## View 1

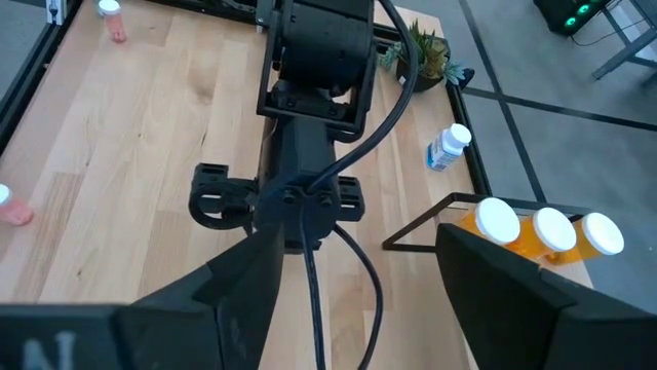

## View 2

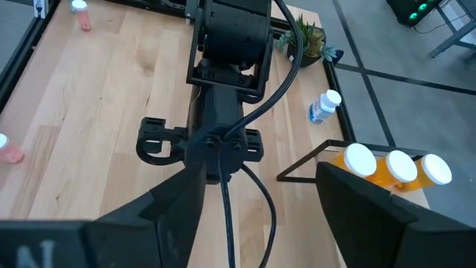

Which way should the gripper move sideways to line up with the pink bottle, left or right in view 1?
Left
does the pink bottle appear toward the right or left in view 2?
Left
